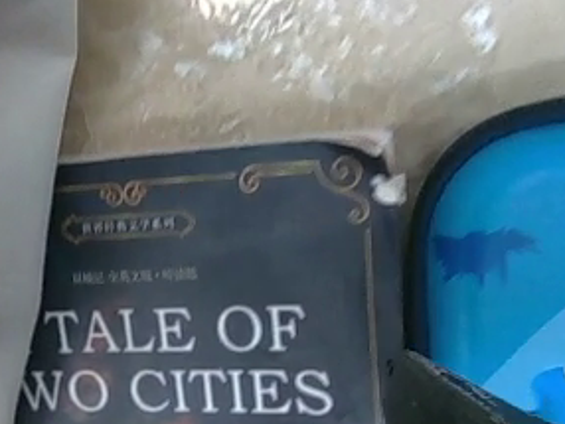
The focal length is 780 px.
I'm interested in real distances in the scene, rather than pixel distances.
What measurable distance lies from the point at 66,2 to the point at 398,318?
11.7cm

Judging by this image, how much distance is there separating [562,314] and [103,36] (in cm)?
14.5

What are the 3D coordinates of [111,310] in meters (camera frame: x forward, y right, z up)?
(0.223, -0.050, -0.029)

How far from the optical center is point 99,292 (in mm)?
222

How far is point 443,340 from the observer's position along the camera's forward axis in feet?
0.654

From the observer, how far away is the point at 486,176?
0.633ft

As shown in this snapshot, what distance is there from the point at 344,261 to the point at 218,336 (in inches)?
1.66

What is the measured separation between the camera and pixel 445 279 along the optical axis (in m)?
0.197

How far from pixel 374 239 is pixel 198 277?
49 mm

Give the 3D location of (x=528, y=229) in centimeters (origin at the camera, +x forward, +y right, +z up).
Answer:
(19.0, 5.6, -0.5)

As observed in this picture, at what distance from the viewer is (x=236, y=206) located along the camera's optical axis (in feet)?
0.695

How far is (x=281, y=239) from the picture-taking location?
0.211 metres

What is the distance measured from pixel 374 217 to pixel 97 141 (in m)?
0.088

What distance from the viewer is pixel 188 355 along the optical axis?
222 millimetres

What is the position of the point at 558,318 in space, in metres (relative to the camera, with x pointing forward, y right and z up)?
(0.192, 0.064, -0.025)

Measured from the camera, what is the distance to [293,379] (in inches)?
8.58

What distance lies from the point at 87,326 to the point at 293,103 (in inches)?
3.48

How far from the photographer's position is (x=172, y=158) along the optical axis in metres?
0.212
